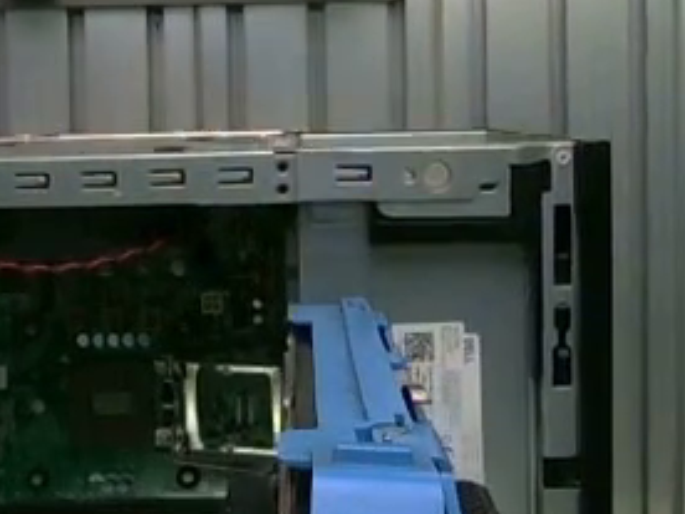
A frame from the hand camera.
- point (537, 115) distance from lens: 48.4 cm
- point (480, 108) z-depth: 48.3 cm
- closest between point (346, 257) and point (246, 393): point (346, 257)
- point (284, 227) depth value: 47.0 cm
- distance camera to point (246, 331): 47.7 cm
